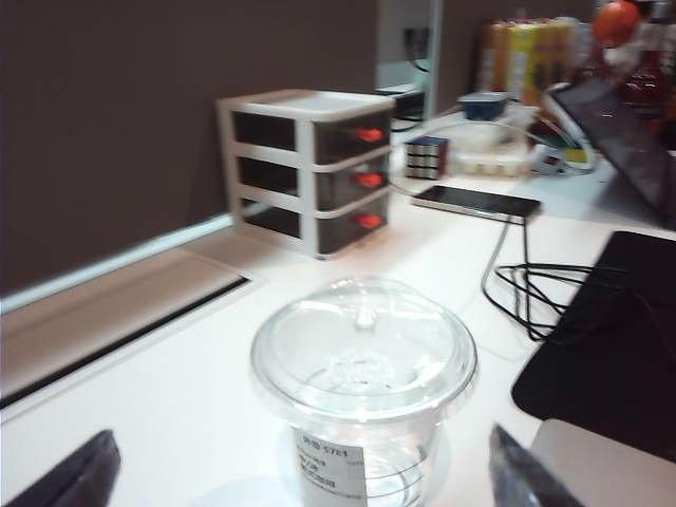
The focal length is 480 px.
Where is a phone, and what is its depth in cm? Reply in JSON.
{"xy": [484, 205], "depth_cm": 64.7}
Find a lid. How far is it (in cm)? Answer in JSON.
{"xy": [364, 351], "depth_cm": 20.0}
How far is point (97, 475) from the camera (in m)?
0.083
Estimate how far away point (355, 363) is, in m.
0.195
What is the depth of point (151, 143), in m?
0.492
